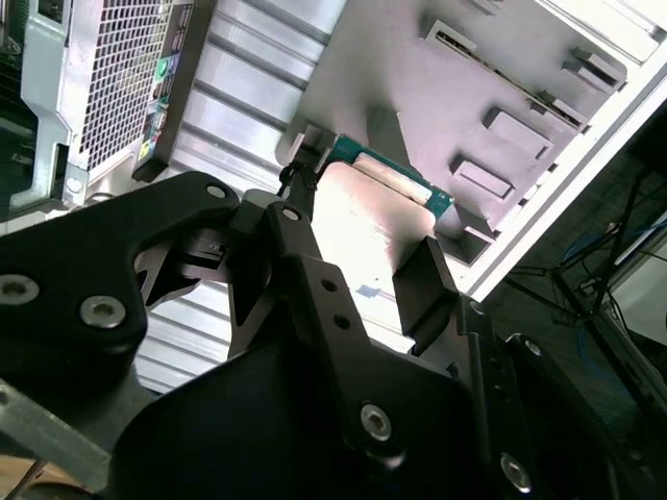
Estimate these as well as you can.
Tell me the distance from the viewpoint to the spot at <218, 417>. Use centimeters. ~6.2 cm
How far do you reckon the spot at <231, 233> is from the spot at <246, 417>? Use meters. ~0.053 m
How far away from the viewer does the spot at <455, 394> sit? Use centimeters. ~8.8 cm
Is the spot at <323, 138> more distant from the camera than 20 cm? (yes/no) yes
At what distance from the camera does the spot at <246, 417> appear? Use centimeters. ~6.4 cm
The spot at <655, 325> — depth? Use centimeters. ~137.3 cm
